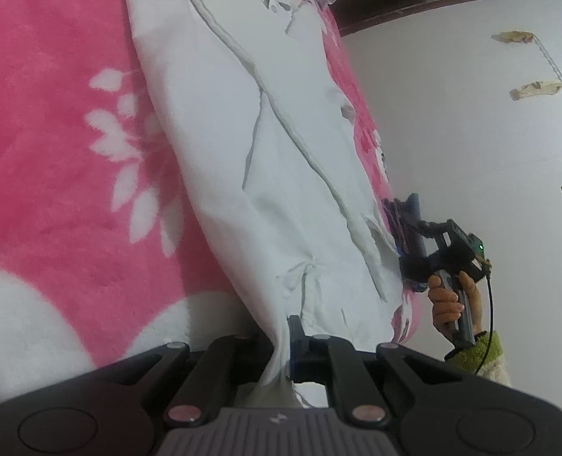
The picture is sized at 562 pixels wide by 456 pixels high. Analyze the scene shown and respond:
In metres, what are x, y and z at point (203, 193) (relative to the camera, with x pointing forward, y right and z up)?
(0.118, -0.030, 0.014)

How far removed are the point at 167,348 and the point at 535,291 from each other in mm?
1657

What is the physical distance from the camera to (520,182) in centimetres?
122.1

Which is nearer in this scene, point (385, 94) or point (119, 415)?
point (119, 415)

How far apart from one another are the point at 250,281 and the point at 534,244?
1625 millimetres

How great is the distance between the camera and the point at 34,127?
6.6 centimetres

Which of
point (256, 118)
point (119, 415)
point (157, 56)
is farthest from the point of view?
point (256, 118)

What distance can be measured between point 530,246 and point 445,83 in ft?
3.30

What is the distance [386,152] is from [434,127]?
0.32 meters

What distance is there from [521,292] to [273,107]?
155.0cm

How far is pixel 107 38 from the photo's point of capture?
97 millimetres

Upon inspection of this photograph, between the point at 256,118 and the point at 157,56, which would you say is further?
the point at 256,118

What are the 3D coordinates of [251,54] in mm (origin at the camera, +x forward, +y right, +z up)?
(201, -21, 127)

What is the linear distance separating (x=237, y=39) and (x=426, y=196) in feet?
4.91

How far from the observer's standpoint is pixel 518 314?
1.15m

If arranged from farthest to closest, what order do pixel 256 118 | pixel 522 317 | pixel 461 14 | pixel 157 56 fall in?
1. pixel 461 14
2. pixel 522 317
3. pixel 256 118
4. pixel 157 56

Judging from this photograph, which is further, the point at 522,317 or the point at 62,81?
the point at 522,317

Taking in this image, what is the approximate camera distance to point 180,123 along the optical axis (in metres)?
0.12

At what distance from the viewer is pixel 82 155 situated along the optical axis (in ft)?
0.27

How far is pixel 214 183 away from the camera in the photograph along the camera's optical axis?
120 mm

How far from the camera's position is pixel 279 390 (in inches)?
3.80

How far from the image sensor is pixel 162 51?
0.12m

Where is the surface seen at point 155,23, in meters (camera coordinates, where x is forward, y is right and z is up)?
(0.117, -0.059, 0.100)
